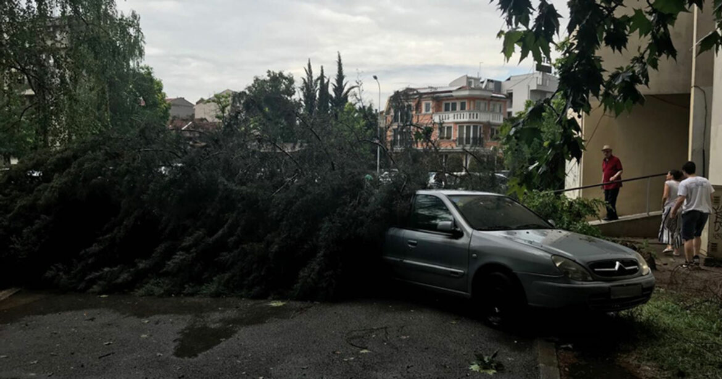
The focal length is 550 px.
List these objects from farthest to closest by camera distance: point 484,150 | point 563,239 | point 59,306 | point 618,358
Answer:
point 484,150 → point 59,306 → point 563,239 → point 618,358

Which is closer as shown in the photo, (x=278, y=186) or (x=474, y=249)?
(x=474, y=249)

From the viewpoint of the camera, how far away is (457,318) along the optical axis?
6480mm

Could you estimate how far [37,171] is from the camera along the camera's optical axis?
9.88m

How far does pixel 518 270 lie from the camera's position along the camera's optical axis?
577 cm

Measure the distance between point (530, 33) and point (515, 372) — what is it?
2.88m

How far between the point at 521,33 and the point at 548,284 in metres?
2.69

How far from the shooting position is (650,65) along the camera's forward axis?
16.1 feet

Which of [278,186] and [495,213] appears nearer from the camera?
[495,213]

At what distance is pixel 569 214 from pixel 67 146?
985 centimetres

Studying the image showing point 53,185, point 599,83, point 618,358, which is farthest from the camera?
point 53,185

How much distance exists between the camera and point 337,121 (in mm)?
9586

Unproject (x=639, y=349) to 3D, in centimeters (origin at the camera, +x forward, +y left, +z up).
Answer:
(522, -265, -153)

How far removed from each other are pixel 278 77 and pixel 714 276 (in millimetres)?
10890

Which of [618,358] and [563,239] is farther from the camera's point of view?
[563,239]

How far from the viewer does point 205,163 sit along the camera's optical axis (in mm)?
8781

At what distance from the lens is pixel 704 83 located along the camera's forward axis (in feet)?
38.2

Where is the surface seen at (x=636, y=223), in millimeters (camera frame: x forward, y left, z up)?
(12922, -6501, -794)

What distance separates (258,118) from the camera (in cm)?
964

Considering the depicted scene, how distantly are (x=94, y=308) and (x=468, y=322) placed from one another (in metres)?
5.03

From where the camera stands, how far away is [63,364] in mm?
5223

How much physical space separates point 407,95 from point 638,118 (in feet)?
24.3

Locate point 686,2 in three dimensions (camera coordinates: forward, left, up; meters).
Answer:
(3.77, -2.24, 1.29)
